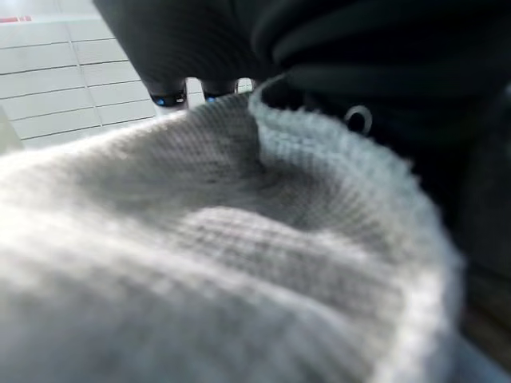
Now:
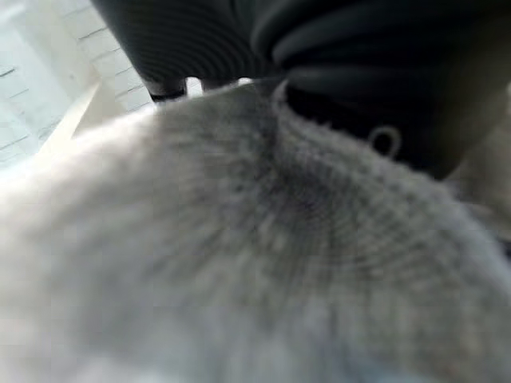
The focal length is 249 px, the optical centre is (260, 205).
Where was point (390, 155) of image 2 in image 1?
on the gripper
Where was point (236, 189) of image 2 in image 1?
moved
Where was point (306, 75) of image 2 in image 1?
on the gripper
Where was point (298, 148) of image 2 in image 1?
moved
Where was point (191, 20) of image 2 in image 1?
on the gripper
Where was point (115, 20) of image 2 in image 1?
on the gripper
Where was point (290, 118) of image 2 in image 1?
moved
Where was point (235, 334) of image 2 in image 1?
out of view
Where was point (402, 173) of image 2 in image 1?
moved
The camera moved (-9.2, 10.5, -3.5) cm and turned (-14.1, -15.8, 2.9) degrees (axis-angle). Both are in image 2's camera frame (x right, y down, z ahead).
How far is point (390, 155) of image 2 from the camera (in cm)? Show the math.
Same point in image 1: it moves with the camera, so can't triangulate
Depth by eye ≈ 6.8 cm
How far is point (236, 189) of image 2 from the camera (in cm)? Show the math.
Same point in image 1: it moved, so can't triangulate
Depth by eye ≈ 7.1 cm
